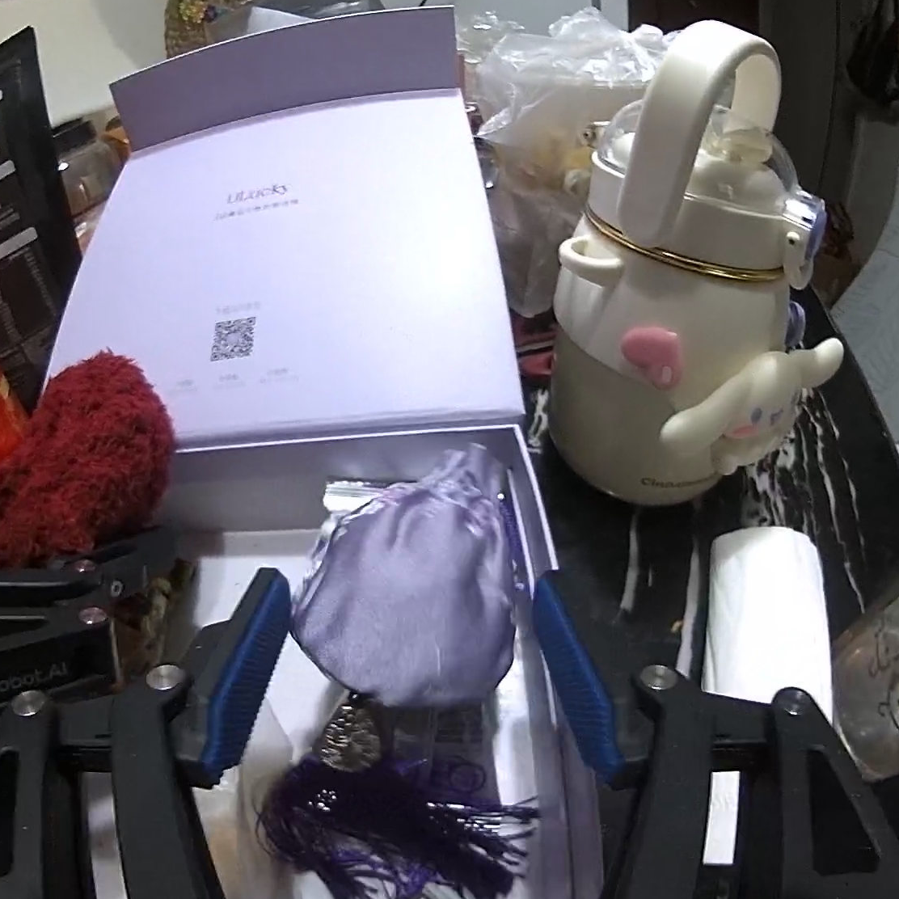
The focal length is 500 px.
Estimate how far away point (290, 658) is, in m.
0.176
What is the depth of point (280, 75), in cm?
23.3
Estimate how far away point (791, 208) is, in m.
0.110
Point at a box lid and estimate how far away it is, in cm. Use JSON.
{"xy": [293, 258], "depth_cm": 20.7}
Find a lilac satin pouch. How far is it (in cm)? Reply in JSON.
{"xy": [415, 605], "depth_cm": 11.6}
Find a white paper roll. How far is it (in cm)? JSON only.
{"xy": [762, 622], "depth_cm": 14.0}
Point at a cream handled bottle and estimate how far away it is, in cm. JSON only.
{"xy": [681, 347], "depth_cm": 14.0}
